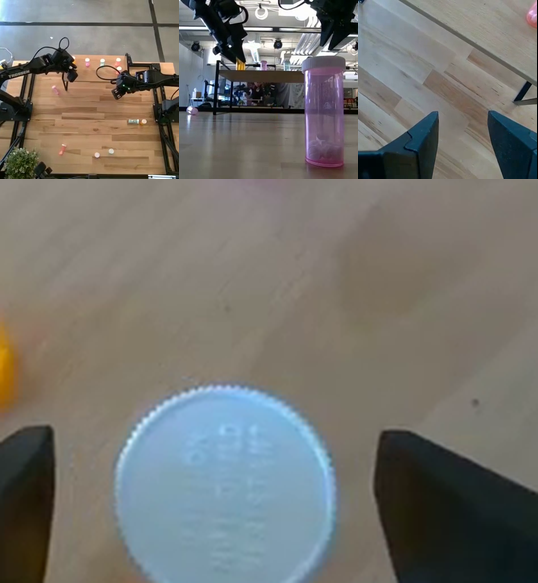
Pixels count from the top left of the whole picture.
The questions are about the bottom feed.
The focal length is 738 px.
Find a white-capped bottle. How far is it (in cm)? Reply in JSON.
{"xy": [223, 497], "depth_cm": 8.5}
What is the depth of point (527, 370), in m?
0.155
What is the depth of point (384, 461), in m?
0.105
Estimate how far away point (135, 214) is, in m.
0.172
